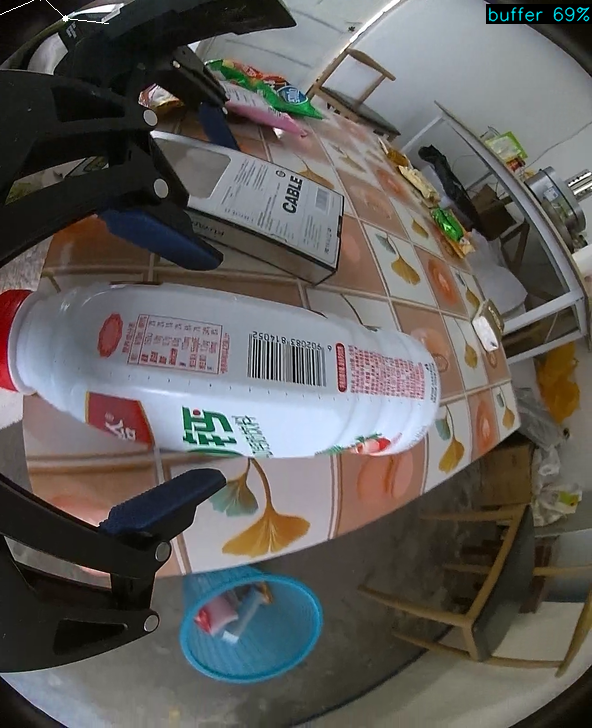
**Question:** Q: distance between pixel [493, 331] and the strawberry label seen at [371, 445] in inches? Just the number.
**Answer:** 13.1

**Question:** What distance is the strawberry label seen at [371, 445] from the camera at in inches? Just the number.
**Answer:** 4.4

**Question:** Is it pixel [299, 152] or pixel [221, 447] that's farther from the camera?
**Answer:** pixel [299, 152]

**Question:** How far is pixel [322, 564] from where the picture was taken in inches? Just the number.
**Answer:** 23.9

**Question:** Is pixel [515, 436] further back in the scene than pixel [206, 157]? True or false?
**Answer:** True

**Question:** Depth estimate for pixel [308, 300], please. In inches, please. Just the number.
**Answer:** 7.1

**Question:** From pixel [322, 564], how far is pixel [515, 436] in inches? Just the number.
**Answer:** 45.9

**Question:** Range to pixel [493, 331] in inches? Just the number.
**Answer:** 12.4

